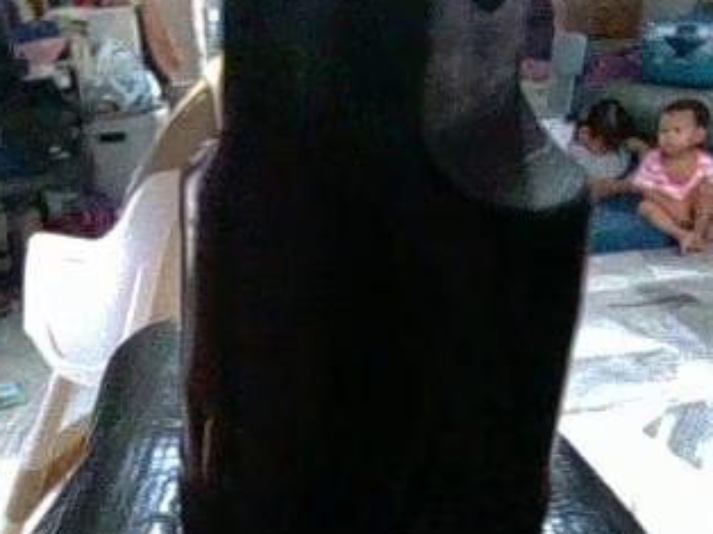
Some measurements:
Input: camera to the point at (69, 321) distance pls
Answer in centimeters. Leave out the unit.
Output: 100.7
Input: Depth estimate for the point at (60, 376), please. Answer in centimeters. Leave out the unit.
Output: 105.2
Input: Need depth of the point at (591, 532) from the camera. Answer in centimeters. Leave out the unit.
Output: 6.5
